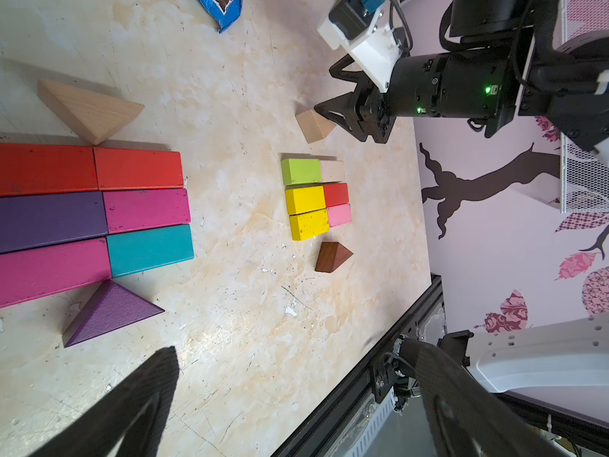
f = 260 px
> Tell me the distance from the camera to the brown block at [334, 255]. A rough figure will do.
Roughly 35cm
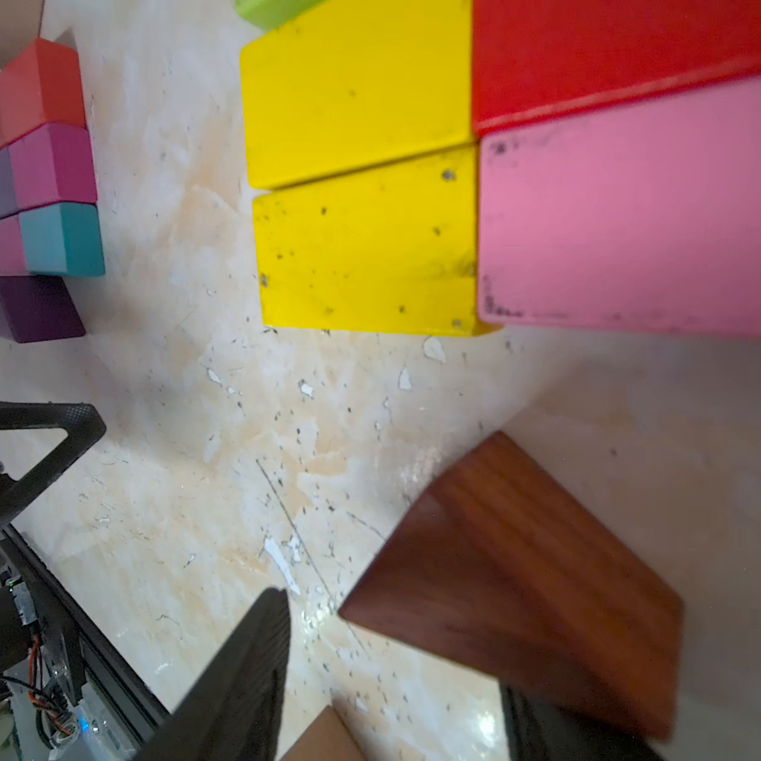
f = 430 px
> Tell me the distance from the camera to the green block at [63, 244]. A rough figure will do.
Roughly 19cm
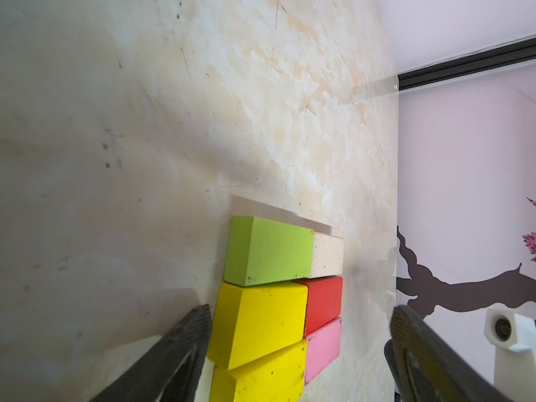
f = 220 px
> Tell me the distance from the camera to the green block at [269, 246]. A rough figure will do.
Roughly 11cm
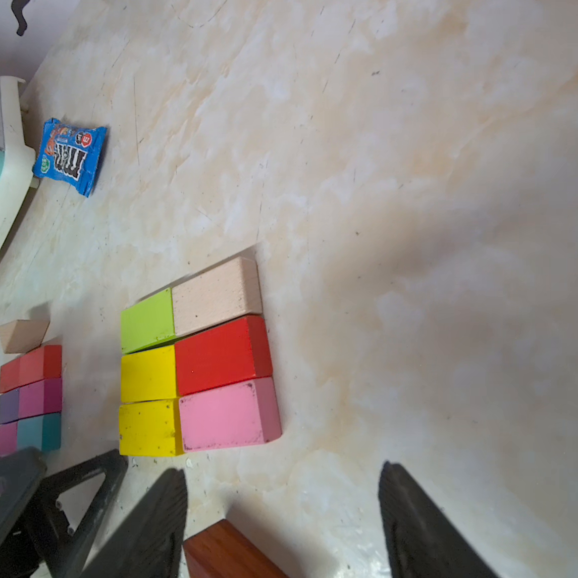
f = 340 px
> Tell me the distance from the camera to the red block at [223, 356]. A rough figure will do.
Roughly 19cm
